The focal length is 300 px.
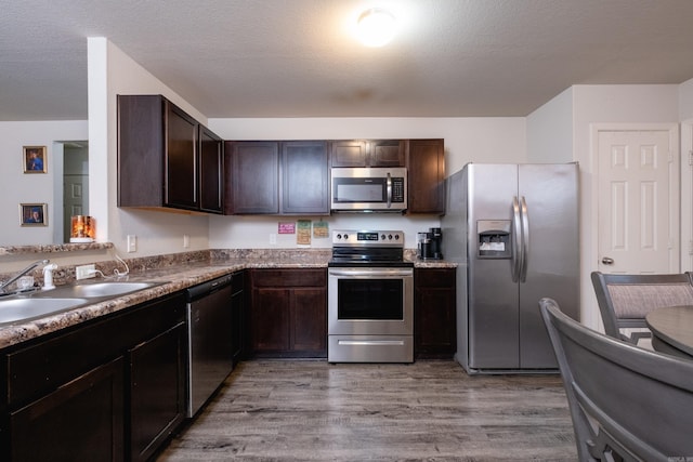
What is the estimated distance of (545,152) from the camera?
3.13 metres

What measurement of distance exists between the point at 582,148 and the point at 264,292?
315 centimetres

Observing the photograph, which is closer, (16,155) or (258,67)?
(258,67)

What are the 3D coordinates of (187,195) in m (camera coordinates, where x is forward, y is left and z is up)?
(2.38, 1.24, 0.28)

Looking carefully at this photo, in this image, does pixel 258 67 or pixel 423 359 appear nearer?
pixel 258 67

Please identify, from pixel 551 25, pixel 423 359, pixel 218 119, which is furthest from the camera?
pixel 218 119

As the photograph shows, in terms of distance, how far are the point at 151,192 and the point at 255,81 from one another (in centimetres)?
127

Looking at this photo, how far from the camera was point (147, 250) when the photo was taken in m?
2.40

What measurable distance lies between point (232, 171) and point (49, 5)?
1.64 metres

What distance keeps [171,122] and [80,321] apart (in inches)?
60.6

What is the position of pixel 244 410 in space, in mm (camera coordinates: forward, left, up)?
(2045, 691, -1214)

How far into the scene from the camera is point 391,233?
3367mm

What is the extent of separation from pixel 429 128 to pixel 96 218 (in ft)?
10.5

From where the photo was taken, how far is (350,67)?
7.77ft

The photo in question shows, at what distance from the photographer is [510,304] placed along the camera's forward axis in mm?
2541

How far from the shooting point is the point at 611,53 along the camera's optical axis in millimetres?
2213

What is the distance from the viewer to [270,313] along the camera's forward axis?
2.81 m

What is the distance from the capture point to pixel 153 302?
1.52 meters

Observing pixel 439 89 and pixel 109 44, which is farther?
pixel 439 89

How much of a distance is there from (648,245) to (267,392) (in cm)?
344

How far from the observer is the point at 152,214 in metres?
2.46

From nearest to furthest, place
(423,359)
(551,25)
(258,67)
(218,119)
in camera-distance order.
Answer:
(551,25) < (258,67) < (423,359) < (218,119)

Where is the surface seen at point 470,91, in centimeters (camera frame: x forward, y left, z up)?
(282, -115, 130)
